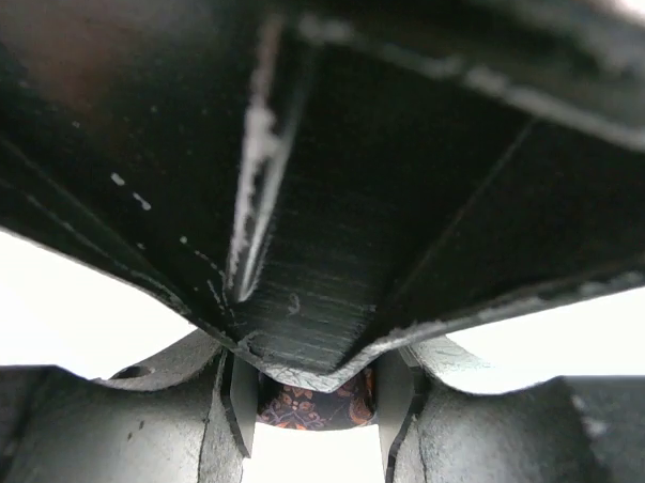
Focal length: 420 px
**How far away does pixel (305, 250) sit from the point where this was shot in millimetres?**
52 mm.

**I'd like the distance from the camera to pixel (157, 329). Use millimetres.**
164 mm.

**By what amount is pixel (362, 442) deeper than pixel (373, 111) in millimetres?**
156 mm.

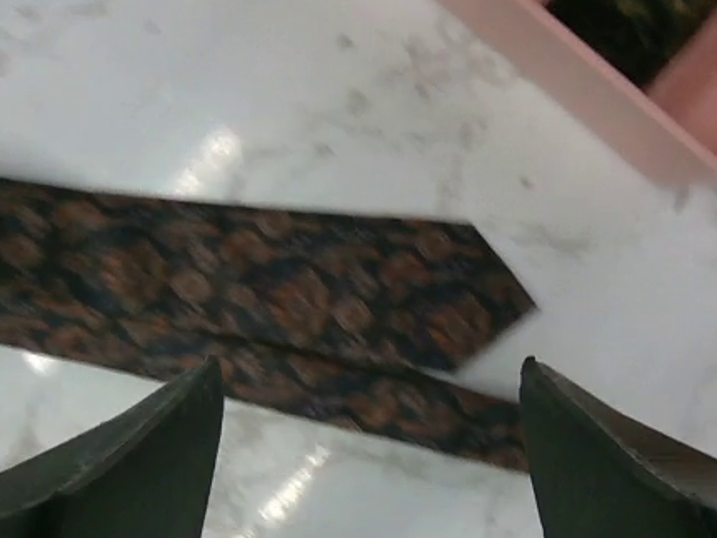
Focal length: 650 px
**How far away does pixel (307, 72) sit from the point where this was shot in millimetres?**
345 mm.

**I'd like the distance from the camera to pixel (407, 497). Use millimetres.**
341 mm.

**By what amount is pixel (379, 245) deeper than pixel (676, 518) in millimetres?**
266 mm.

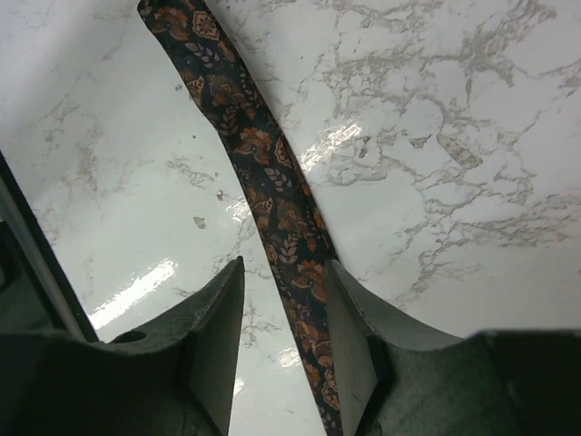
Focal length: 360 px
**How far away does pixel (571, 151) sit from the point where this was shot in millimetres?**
172 mm.

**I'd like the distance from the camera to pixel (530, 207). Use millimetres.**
180 mm.

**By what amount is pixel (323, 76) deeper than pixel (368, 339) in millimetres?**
140 mm.

